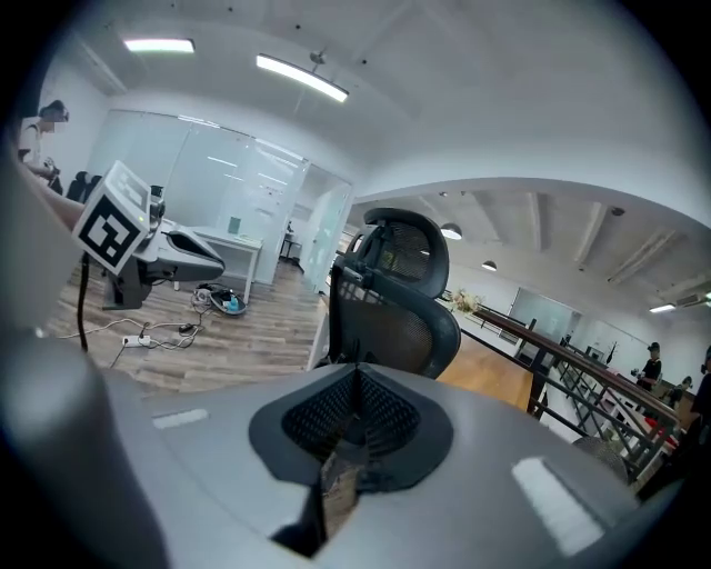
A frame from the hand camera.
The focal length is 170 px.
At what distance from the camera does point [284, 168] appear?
~2.46 meters.
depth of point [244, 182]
~2.22 meters.
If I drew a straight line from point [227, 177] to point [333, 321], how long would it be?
~3.08 meters.
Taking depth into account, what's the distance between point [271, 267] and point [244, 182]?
~1.54 meters.
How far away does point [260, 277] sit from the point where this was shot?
~2.82 meters.
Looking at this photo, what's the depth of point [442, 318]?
~0.26 meters.
